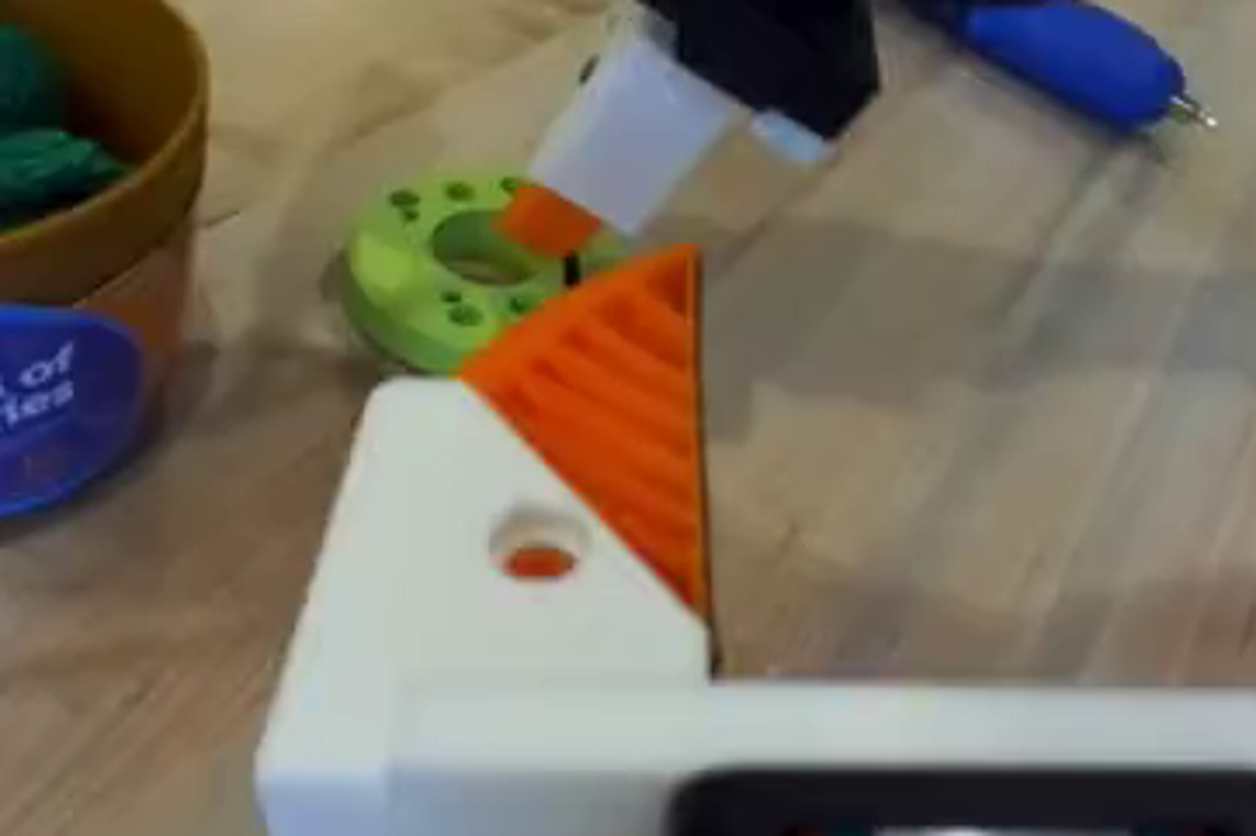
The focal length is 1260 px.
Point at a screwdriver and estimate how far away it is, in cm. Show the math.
Pixel: (1063, 39)
Edge pixels: (1031, 86), (1079, 2)
Size in the image = sqrt((1079 - 1031)**2 + (86 - 2)**2) = 97 px
Physical size ~ 4.5 cm
Depth = focal length * physical size / size in the image = 1260 * 4.5 / 97 = 58.5 cm
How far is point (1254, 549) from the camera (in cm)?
39.9
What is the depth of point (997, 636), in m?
0.351
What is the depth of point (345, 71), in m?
0.495
